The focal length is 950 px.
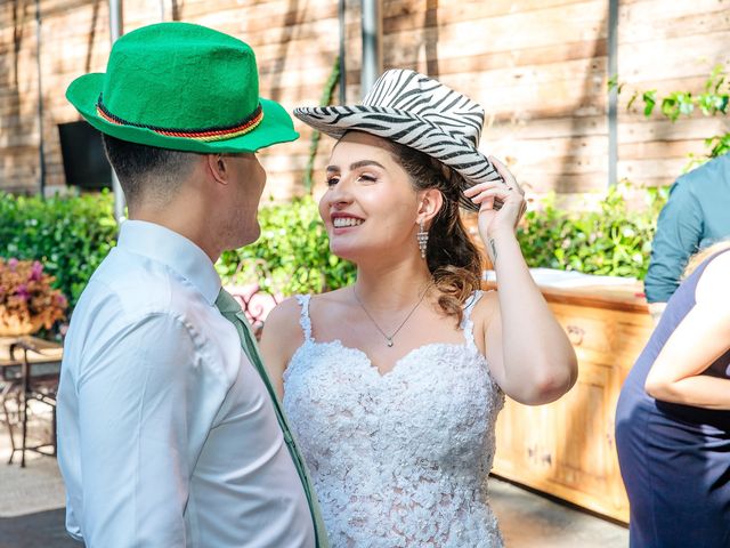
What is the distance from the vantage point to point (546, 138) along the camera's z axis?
277 inches

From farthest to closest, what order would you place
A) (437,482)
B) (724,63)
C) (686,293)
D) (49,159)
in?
(49,159) → (724,63) → (686,293) → (437,482)

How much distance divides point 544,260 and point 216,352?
4.59 m

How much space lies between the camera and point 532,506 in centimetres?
498

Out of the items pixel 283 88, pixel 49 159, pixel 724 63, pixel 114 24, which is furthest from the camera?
pixel 49 159

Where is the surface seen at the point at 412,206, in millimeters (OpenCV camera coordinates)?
(112, -161, 2252)

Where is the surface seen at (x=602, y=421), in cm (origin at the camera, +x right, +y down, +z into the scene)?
(113, 70, 454)

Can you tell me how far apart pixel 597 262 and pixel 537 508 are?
1517mm

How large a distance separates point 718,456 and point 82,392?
1.86 metres

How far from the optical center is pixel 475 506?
218cm

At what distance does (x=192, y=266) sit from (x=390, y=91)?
1.01 metres

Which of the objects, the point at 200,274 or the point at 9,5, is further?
the point at 9,5

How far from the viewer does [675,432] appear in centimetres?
260

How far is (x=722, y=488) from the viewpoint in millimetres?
2553

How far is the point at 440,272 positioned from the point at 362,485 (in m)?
0.58

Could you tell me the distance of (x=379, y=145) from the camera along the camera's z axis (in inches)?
87.8

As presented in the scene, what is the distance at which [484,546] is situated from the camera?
2139mm

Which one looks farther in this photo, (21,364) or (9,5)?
(9,5)

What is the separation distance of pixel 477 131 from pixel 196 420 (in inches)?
46.8

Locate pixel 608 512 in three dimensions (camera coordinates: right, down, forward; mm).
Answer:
(1162, 1135, 4539)

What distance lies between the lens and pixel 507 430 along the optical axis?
201 inches

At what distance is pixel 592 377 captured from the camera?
14.9ft

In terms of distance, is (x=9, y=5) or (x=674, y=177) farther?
(x=9, y=5)
